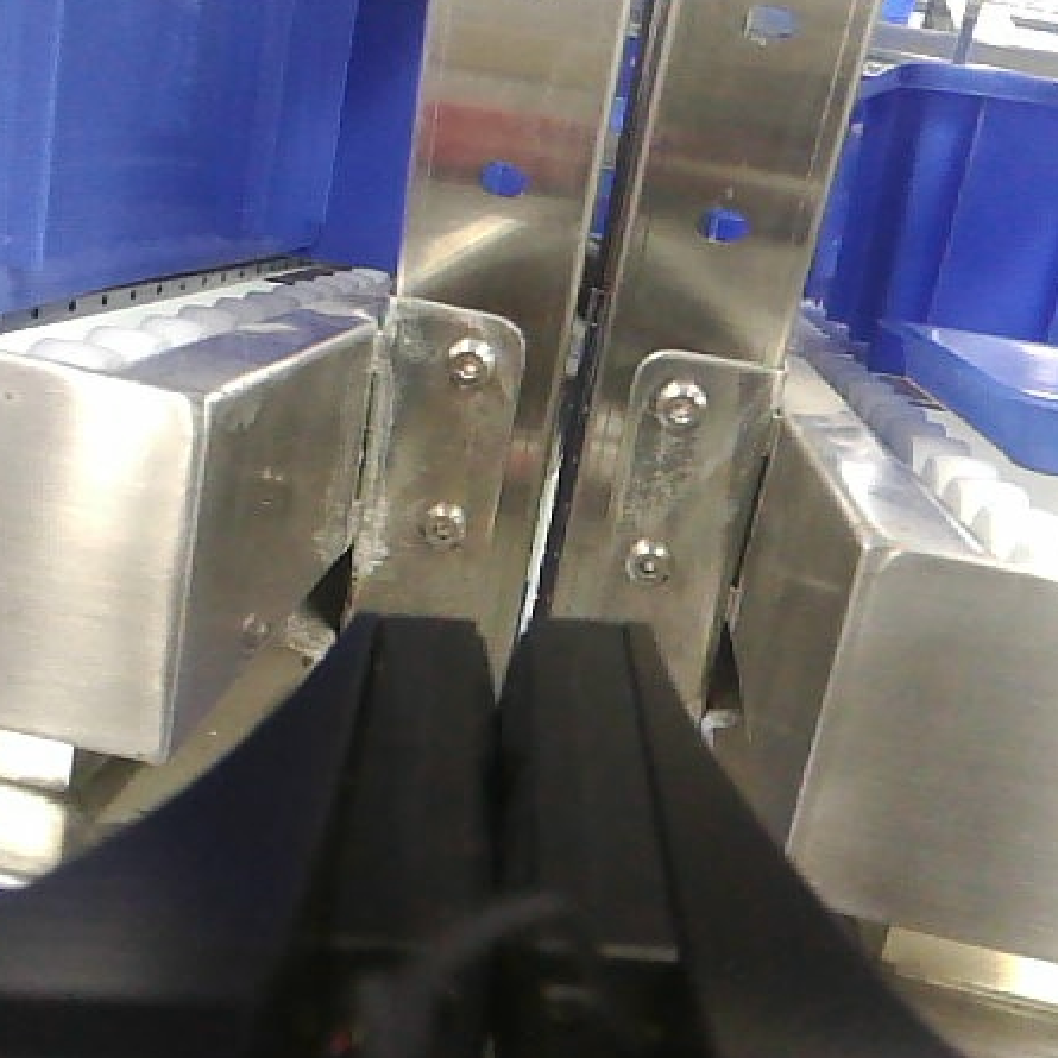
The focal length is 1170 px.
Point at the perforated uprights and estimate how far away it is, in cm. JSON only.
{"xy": [693, 215], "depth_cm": 29.5}
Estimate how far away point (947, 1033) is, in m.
0.255
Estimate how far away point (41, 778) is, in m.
0.256
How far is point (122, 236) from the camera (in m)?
0.427
